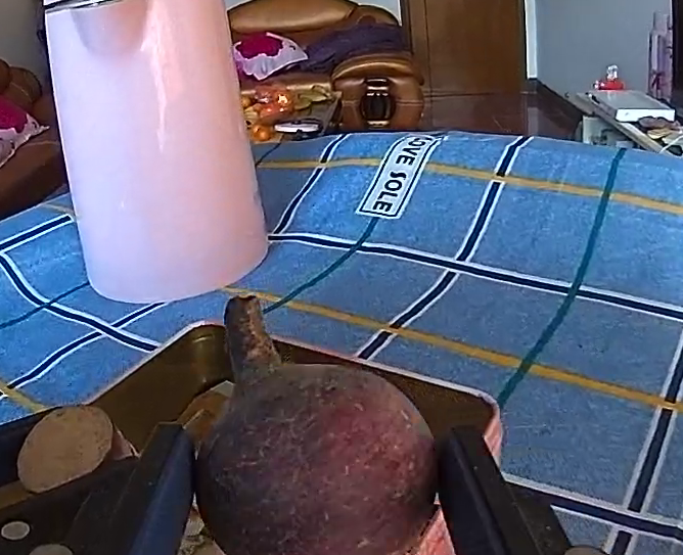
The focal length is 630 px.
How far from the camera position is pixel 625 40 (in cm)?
264.2

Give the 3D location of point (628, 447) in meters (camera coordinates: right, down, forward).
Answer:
(0.127, 0.074, 0.250)

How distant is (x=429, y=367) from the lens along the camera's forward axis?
316 millimetres

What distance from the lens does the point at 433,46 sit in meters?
4.209

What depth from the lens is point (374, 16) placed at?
371.1 centimetres

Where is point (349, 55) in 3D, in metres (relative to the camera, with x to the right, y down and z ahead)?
(0.051, -1.257, 3.415)

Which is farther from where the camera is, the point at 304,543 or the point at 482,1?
the point at 482,1

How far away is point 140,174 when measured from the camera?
1.239 ft

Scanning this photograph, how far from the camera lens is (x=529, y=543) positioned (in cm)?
8.2

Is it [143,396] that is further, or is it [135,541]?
[143,396]

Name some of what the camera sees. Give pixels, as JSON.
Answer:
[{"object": "stem", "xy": [248, 334]}]

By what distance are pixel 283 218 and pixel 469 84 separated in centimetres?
417.0

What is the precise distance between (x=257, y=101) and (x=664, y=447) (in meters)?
2.462

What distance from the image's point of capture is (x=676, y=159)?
0.392m

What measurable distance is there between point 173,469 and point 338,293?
29.5 cm

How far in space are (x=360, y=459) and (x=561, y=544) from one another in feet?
0.123

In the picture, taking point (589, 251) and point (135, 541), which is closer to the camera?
point (135, 541)

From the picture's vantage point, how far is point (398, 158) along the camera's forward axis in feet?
1.567
